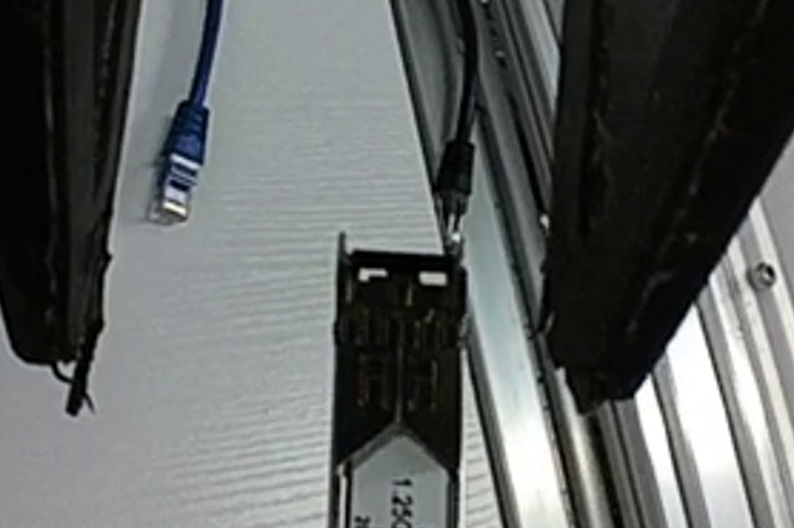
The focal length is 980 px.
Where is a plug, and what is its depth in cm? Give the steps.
Pixel: (181, 152)
Edges: (165, 224), (195, 105)
Apparent size = sqrt((195 - 165)**2 + (224 - 105)**2) = 123 px
Real size ~ 4.4 cm
Distance = focal length * real size / apparent size = 980 * 4.4 / 123 = 35.1 cm
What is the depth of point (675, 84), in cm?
7.0
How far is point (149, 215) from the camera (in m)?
0.33
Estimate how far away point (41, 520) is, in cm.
27.5
